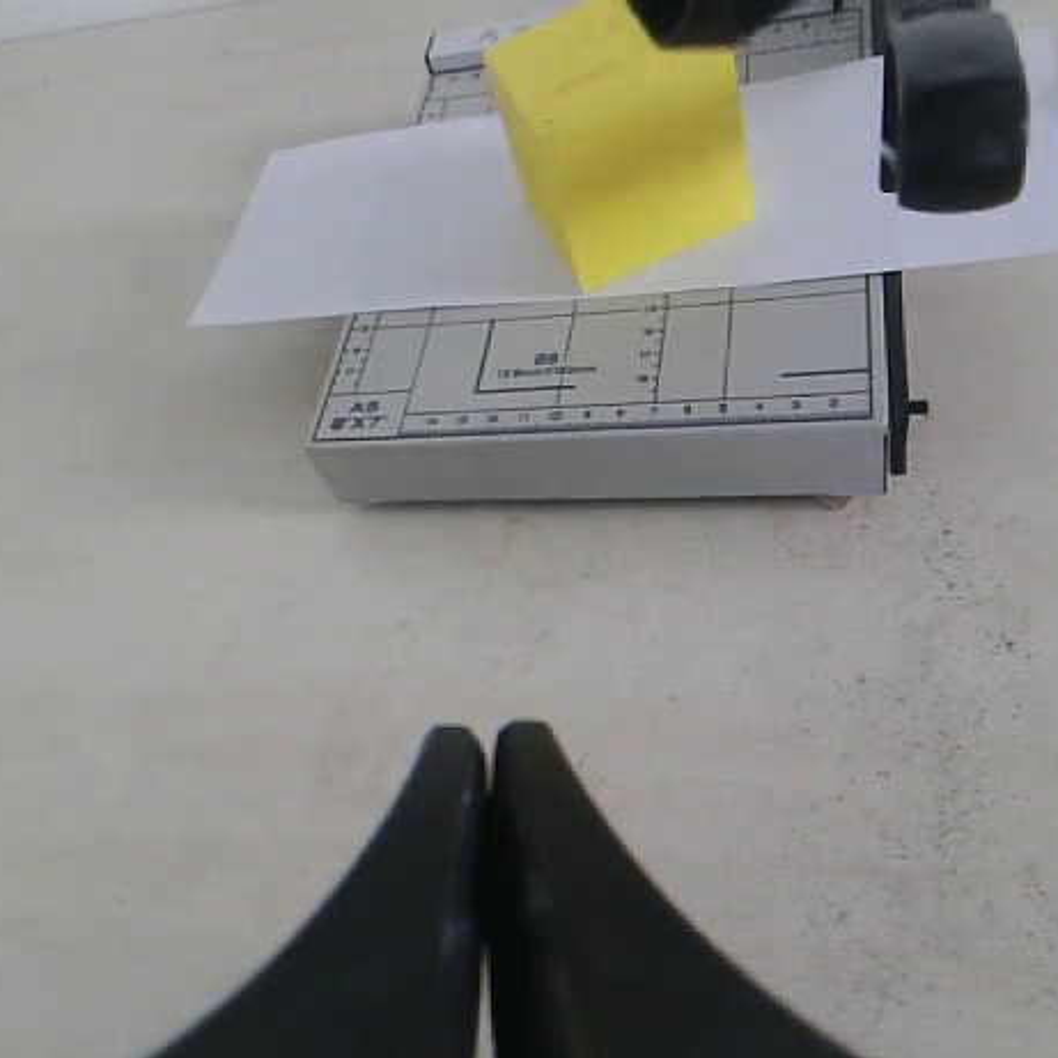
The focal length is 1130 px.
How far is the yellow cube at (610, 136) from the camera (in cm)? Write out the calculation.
Actual span ~ 7.4 cm
Endpoints: (523, 176), (738, 79)
Span in the image = sqrt((738 - 523)**2 + (176 - 79)**2) = 236 px
Distance from the camera = focal length * actual span / span in the image = 1130 * 7.4 / 236 = 35.4 cm
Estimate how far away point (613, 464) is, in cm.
34.4
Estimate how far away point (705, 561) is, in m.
0.343
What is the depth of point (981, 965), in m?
0.259
